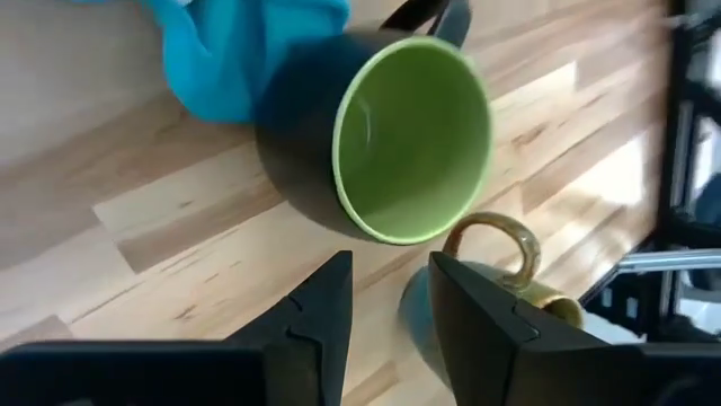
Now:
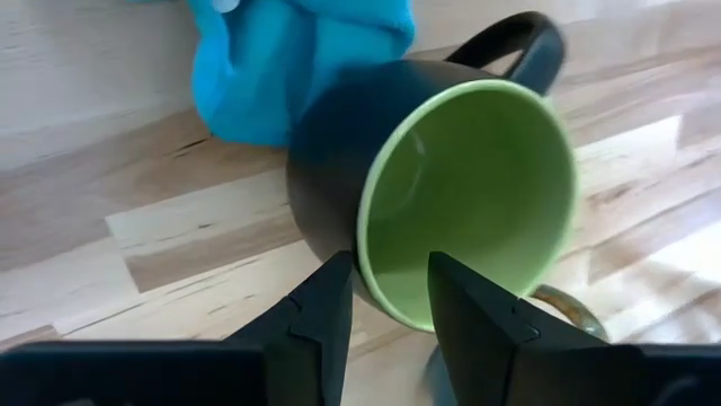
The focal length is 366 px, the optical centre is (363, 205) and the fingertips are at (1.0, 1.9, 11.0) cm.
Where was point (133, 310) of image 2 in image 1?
[131, 291]
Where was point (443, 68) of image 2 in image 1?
[378, 36]
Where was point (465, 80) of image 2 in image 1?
[394, 41]
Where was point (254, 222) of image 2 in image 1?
[230, 195]
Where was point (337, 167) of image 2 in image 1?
[306, 131]
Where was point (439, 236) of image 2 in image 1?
[396, 181]
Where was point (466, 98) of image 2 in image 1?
[396, 56]
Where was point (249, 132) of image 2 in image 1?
[221, 111]
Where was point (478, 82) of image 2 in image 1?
[403, 41]
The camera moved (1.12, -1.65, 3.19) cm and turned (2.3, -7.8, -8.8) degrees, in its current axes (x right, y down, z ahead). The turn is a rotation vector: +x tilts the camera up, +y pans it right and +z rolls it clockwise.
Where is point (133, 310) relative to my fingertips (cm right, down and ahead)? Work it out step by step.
Same point in image 1: (131, 291)
Lens distortion: small
Without the rotation = (131, 291) rotated by (-2.3, 7.8, 8.8) degrees = (184, 269)
Disparity in x = 184 − 133 = 51 px
Pixels from centre = 184 − 363 = -179 px
Depth = (focal length × move right − pixels from centre × move ahead) ÷ disparity = (366 × 1.12 − (-179) × 3.19) ÷ 51 = (409.92 − (-571.01)) ÷ 51 = 980.93 ÷ 51 = 19.2 cm
Right of the camera ≈ -12.2 cm
Down from the camera ≈ 5.6 cm
From the fingertips = (right, down, depth) − fingertips = (-12.2, 5.6, 19.2) − (1.0, 1.9, 11.0) = (-13.2, 3.7, 8.2) cm
If I closed now, would that point be between the fingertips? no
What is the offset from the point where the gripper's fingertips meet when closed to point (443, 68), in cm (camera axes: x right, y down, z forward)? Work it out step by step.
Same point in image 1: (378, 36)
Lens distortion: small
Without the rotation = (378, 36) rotated by (-2.3, 7.8, 8.8) degrees = (452, 58)
Disparity in y = 58 − 68 = -10 px
Pixels from centre = 58 − 205 = -147 px
Depth = (focal length × move down − pixels from centre × move ahead) ÷ disparity = (366 × (-1.65) − (-147) × 3.19) ÷ (-10) = (-603.9 − (-468.93)) ÷ (-10) = -134.97 ÷ (-10) = 13.5 cm
Right of the camera = (x − centre x) × depth ÷ focal length = (443 − 363) × 13.5 ÷ 366 = 3.0 cm
Down from the camera = (y − centre y) × depth ÷ focal length = (68 − 205) × 13.5 ÷ 366 = -5.1 cm
From the fingertips = (right, down, depth) − fingertips = (3.0, -5.1, 13.5) − (1.0, 1.9, 11.0) = (2.0, -7.0, 2.5) cm
If I closed now, would that point be between the fingertips? no
